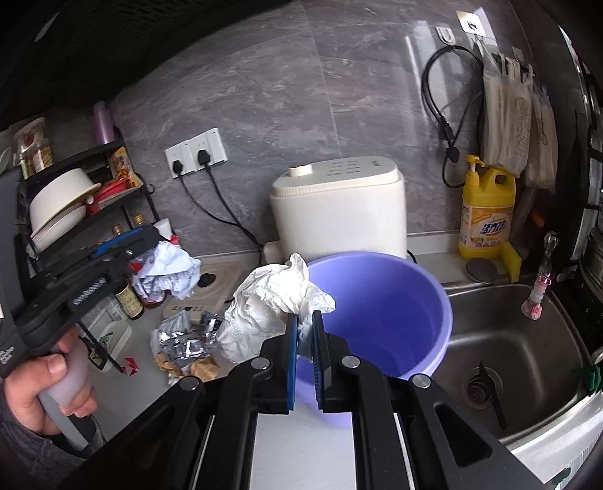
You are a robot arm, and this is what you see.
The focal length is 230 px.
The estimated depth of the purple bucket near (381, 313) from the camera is 12.1 inches.
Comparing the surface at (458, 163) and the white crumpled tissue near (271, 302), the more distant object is the surface at (458, 163).
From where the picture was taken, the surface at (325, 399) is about 2.5 inches away.
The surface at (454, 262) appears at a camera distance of 18.0 inches.
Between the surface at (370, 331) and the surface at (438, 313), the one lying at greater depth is the surface at (370, 331).
